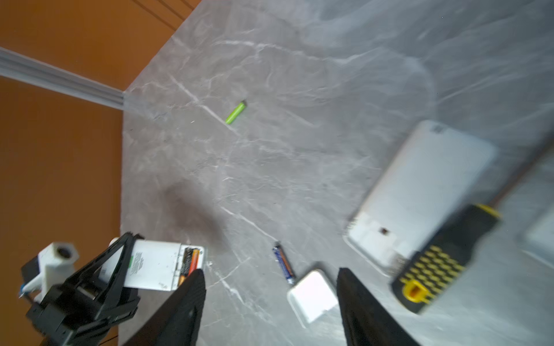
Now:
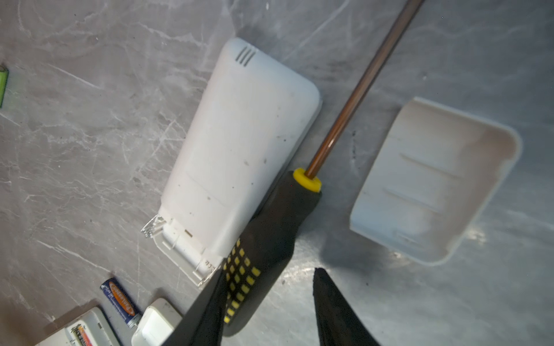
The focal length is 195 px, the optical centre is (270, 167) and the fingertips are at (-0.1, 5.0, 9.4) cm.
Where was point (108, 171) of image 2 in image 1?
[303, 175]
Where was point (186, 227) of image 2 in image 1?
[386, 227]
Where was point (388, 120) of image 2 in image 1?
out of view
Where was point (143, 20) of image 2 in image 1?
[363, 97]
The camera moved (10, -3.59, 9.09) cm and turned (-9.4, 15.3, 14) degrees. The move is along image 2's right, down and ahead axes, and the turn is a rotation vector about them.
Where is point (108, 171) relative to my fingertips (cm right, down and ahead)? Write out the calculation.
Match in image 1: (303, 175)
Lens distortion: small
Without the rotation = (303, 175) rotated by (9.4, -15.3, -14) degrees = (248, 141)
Shift in x = 248 - 108 = 140 px
Pixels from centre = 248 - 270 = -22 px
Depth = (focal length * move right - pixels from centre * move ahead) / shift = (195 * 10 - (-22) * 9.09) / 140 = (1950 - (-199.98)) / 140 = 2149.98 / 140 = 15.4 cm
Right of the camera = (x - centre x) * depth / focal length = (108 - 270) * 15.4 / 195 = -12.8 cm
Down from the camera = (y - centre y) * depth / focal length = (171 - 167) * 15.4 / 195 = 0.3 cm
From the fingertips = (right, down, depth) - fingertips = (-12.8, 0.3, 15.4) - (-0.1, 5.0, 9.4) = (-12.7, -4.7, 6.0) cm
Is that point where the fingertips would close? no
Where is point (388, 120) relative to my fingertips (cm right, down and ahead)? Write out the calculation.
Match in image 1: out of view, so can't triangulate
Depth by eye: about 8.6 cm
Right of the camera: about 5.2 cm
Down from the camera: about -1.9 cm
From the fingertips = (right, down, depth) - fingertips = (5.2, -1.9, 8.6) - (-0.1, 5.0, 9.4) = (5.3, -6.9, -0.8) cm
Is that point where the fingertips would close? no
